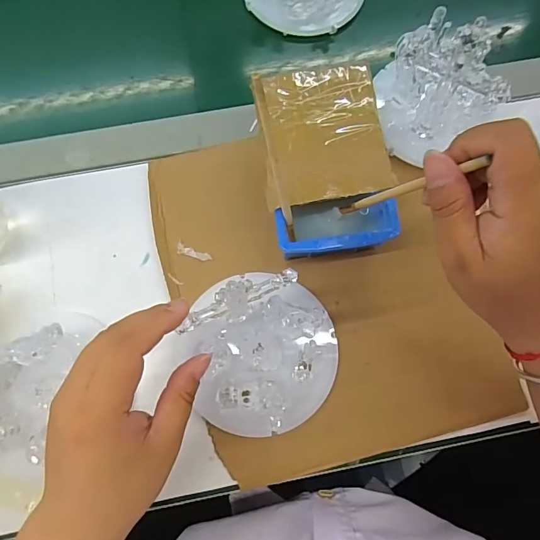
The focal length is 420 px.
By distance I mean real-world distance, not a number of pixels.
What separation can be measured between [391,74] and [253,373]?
30.3cm

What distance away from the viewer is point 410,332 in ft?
1.165

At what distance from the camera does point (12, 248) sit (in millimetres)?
371

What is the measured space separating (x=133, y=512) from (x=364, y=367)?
0.205 m

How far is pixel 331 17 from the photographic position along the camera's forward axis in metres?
0.434

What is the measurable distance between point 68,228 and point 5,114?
142 mm

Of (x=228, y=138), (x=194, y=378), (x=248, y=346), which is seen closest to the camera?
(x=194, y=378)

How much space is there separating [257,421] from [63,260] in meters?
0.221

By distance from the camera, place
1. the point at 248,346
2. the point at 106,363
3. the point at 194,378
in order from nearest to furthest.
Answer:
the point at 106,363 → the point at 194,378 → the point at 248,346

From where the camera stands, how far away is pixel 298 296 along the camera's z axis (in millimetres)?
349

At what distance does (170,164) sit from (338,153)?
6.17 inches

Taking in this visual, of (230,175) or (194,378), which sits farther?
(230,175)

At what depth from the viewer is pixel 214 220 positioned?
38.0cm

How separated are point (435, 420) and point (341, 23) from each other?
398 mm

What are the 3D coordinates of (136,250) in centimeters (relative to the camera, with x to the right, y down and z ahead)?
(-11.9, -1.7, 37.4)

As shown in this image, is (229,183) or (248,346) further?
(229,183)

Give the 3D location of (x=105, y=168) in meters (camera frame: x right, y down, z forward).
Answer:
(-0.154, -0.095, 0.391)

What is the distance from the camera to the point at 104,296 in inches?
14.34

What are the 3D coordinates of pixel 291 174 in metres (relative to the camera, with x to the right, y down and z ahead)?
(0.017, -0.076, 0.332)

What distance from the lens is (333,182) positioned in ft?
1.089

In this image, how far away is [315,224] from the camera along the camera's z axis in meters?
0.363

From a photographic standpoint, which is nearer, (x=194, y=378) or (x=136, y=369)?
(x=136, y=369)

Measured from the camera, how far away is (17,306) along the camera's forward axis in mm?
359
